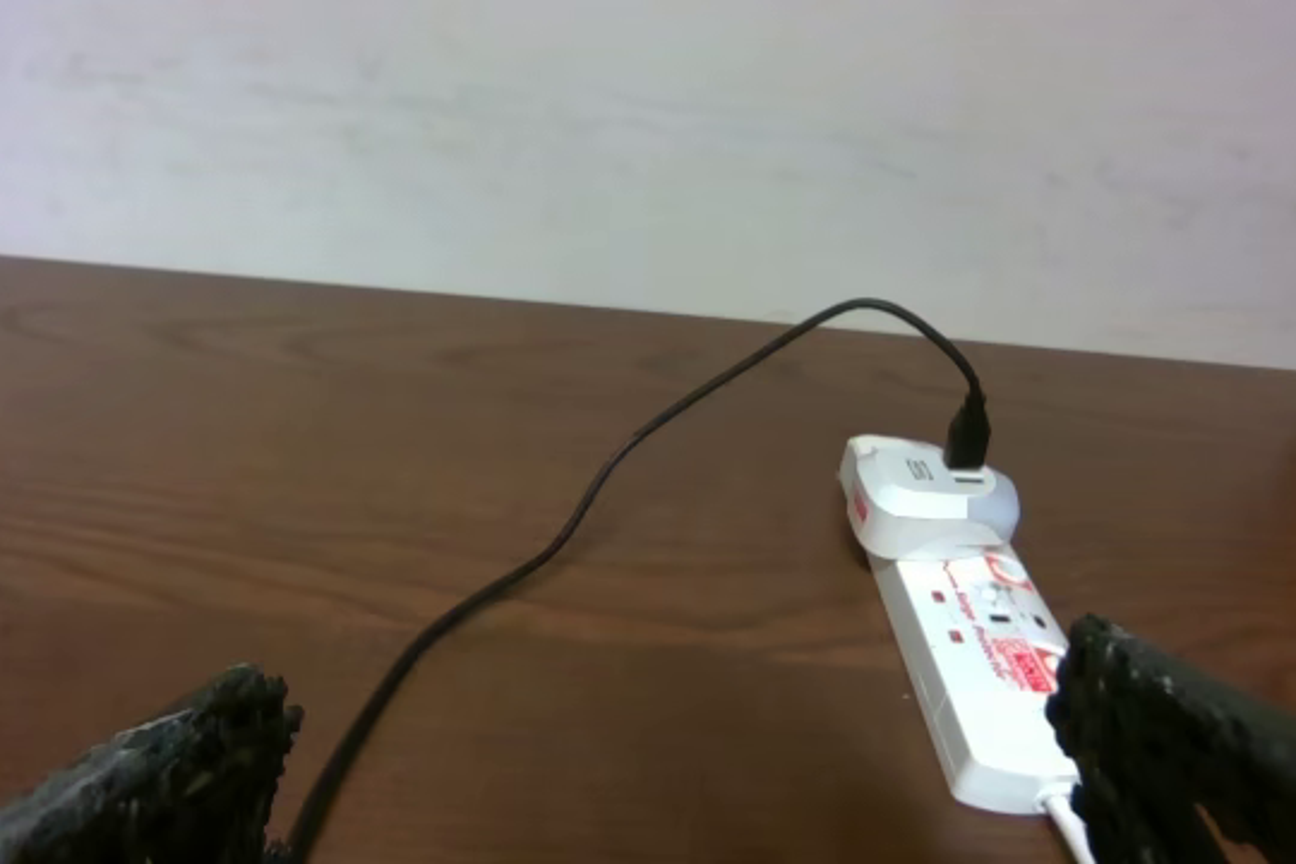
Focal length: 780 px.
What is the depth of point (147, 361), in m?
0.492
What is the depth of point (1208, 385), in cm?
59.1
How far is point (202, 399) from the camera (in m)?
0.459
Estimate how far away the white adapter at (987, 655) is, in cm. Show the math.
True size ≈ 15.5 cm
Edge pixels: (909, 443), (1045, 810)
Size in pixels = sqrt((1045 - 909)^2 + (810 - 443)^2) = 391 px
Depth = focal length * true size / size in pixels = 780 * 15.5 / 391 = 30.9 cm
